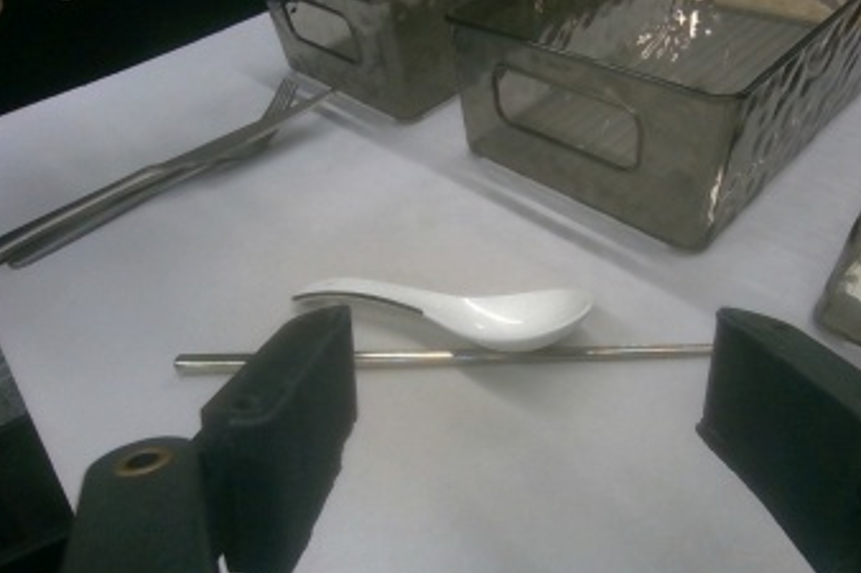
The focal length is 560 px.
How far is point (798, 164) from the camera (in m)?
0.283
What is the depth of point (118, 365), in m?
0.244
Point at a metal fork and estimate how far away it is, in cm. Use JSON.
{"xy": [34, 240], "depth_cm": 30.6}
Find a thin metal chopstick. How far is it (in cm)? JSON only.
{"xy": [189, 362], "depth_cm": 23.7}
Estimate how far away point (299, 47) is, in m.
0.389
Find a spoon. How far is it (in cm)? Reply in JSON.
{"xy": [510, 322], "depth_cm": 21.8}
